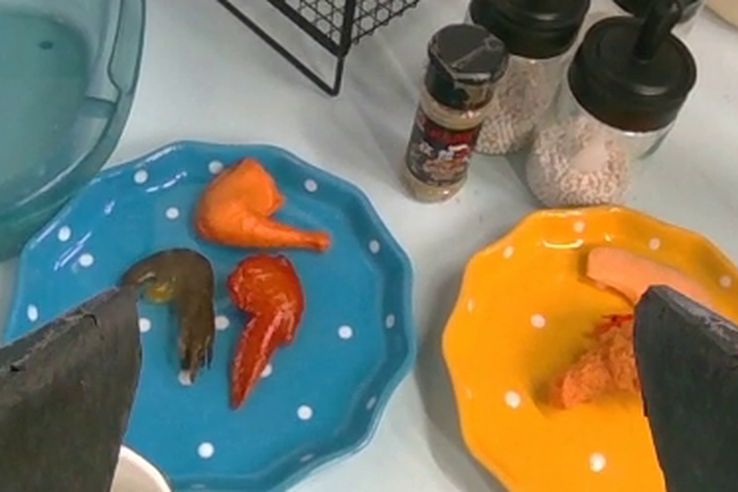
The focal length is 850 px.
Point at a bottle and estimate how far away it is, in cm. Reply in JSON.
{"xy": [531, 0], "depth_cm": 44.7}
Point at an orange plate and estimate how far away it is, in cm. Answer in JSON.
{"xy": [571, 457], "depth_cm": 41.5}
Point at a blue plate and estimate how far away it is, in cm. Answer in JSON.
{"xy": [233, 455], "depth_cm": 39.2}
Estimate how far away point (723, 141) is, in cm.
56.2
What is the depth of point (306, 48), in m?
0.553
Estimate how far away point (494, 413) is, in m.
0.419
